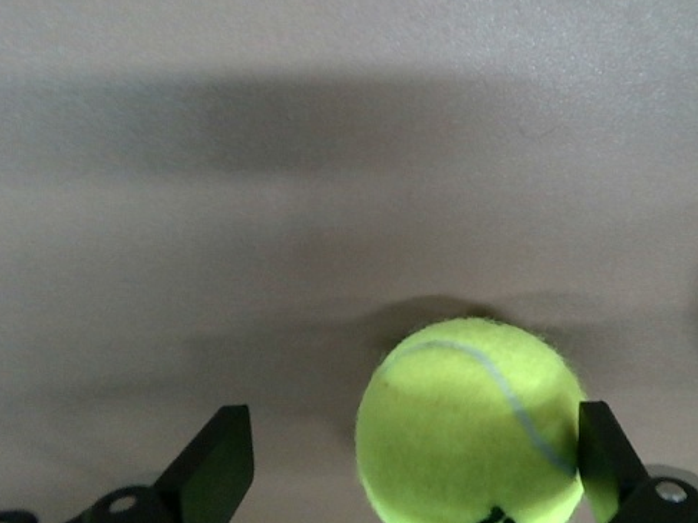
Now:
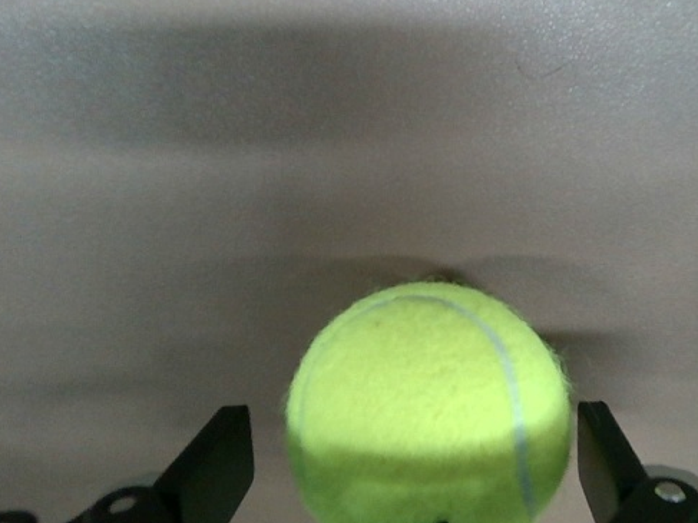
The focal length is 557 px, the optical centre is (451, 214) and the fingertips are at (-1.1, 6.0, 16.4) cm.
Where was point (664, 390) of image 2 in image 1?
[657, 399]
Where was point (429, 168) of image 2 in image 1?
[443, 213]
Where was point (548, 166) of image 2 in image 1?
[547, 210]
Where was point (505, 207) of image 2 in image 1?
[512, 245]
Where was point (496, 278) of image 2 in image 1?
[507, 306]
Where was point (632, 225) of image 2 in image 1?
[622, 257]
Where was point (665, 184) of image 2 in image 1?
[648, 221]
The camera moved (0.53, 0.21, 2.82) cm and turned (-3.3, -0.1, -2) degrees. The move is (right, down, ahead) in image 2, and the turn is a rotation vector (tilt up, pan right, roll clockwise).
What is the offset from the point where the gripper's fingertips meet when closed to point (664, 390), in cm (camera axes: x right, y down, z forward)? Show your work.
Same point in image 1: (657, 399)
Lens distortion: small
With the camera's turn undone = (657, 399) rotated by (3.3, 0.1, 2) degrees = (649, 371)
Disparity in y = 371 - 390 = -19 px
Pixels from centre = 371 - 214 = 157 px
Depth = (focal length * move down - pixels from centre * move ahead) / disparity = (557 * 0.21 - 157 * 2.82) / (-19) = (116.97 - 442.74) / (-19) = -325.77 / (-19) = 17.1 cm
Right of the camera = (x - centre x) * depth / focal length = (664 - 451) * 17.1 / 557 = 6.5 cm
Down from the camera = (y - centre y) * depth / focal length = (390 - 214) * 17.1 / 557 = 5.4 cm
Offset = (right, down, depth) - fingertips = (6.5, 5.4, 17.1) - (-1.1, 6.0, 16.4) = (7.6, -0.6, 0.7) cm
If I closed now, would that point be between the fingertips? no
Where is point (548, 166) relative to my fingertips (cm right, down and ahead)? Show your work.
Same point in image 1: (547, 210)
Lens distortion: small
With the camera's turn undone = (547, 210) rotated by (3.3, 0.1, 2) degrees = (549, 181)
Disparity in y = 181 - 166 = 15 px
Pixels from centre = 181 - 214 = -33 px
Depth = (focal length * move down - pixels from centre * move ahead) / disparity = (557 * 0.21 - (-33) * 2.82) / 15 = (116.97 - (-93.06)) / 15 = 210.03 / 15 = 14.0 cm
Right of the camera = (x - centre x) * depth / focal length = (548 - 451) * 14.0 / 557 = 2.4 cm
Down from the camera = (y - centre y) * depth / focal length = (166 - 214) * 14.0 / 557 = -1.2 cm
Offset = (right, down, depth) - fingertips = (2.4, -1.2, 14.0) - (-1.1, 6.0, 16.4) = (3.5, -7.2, -2.4) cm
If I closed now, would that point be between the fingertips? no
